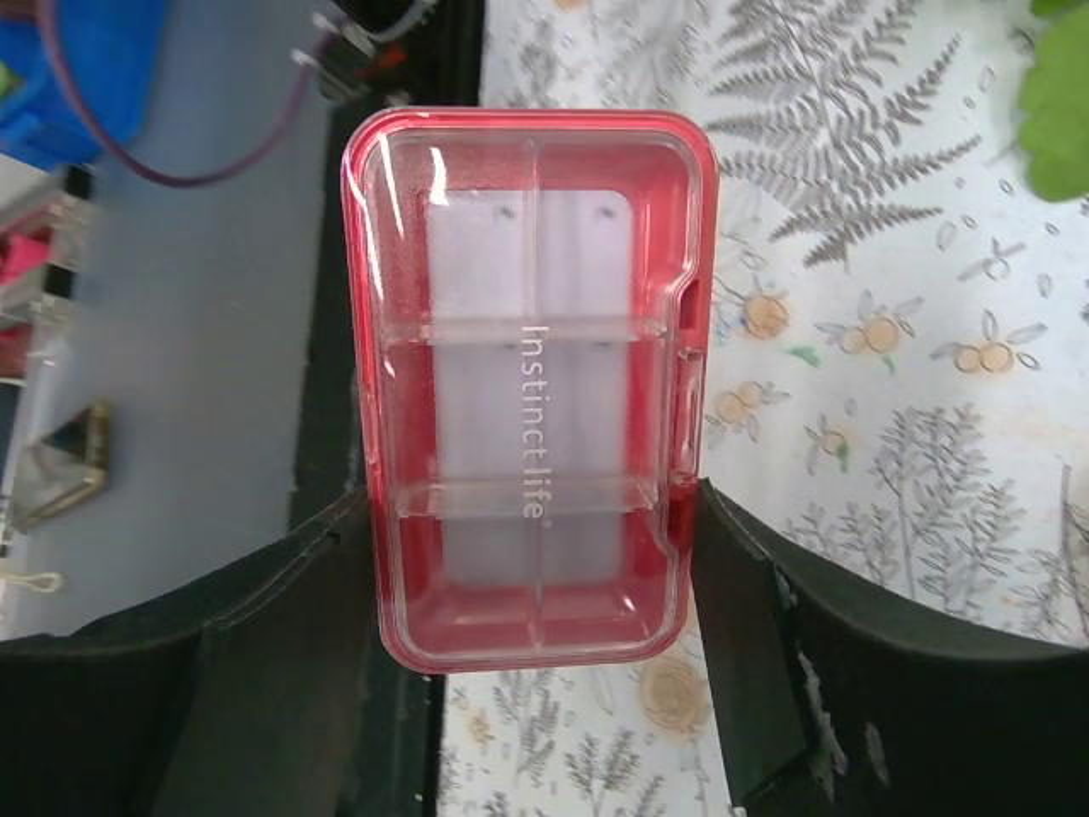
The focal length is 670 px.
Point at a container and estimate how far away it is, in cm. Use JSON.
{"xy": [531, 247], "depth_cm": 12.6}
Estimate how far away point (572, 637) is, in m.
0.14
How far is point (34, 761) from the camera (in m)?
0.05
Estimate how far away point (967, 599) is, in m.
0.21
